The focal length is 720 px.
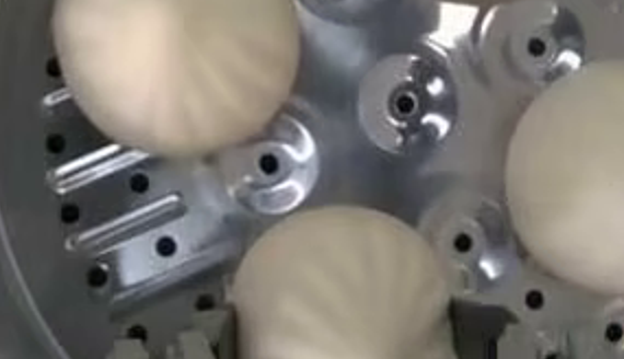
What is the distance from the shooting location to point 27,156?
0.238 metres

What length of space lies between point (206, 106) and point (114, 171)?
0.167 ft

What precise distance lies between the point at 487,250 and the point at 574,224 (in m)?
0.043

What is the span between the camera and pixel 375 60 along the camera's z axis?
0.814ft

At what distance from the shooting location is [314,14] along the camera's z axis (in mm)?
247

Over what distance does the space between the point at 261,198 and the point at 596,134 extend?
10.9 cm

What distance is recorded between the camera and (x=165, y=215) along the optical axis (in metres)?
0.244

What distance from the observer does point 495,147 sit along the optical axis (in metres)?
0.248

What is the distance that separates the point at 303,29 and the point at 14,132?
10.1 centimetres

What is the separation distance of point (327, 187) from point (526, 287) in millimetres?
80

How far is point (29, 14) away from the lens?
23.8 cm

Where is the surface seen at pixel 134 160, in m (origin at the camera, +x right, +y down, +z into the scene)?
(-0.060, -0.006, 0.244)

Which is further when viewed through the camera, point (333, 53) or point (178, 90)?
point (333, 53)

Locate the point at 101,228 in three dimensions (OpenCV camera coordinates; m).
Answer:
(-0.070, 0.016, 0.243)

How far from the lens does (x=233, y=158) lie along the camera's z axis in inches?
9.67

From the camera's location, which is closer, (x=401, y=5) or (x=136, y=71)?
(x=136, y=71)

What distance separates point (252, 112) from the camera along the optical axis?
22.2 centimetres

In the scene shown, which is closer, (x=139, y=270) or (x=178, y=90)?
(x=178, y=90)

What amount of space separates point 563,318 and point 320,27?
0.448ft

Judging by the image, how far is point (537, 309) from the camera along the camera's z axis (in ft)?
0.851

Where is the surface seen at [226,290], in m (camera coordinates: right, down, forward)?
(-0.028, 0.036, 0.240)
